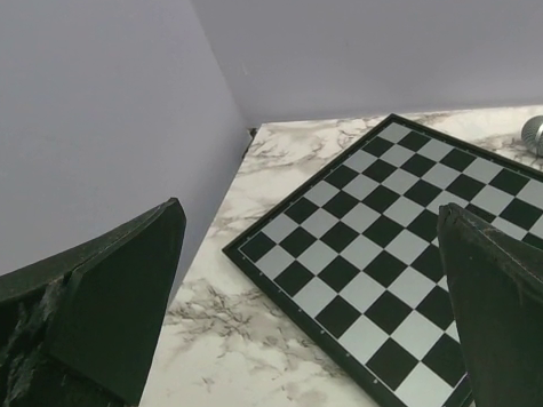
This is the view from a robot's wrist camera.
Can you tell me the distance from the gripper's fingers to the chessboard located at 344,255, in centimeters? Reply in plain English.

The separation between the fingertips and the chessboard located at 344,255 measures 36.1cm.

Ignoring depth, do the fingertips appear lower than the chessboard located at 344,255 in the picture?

No.

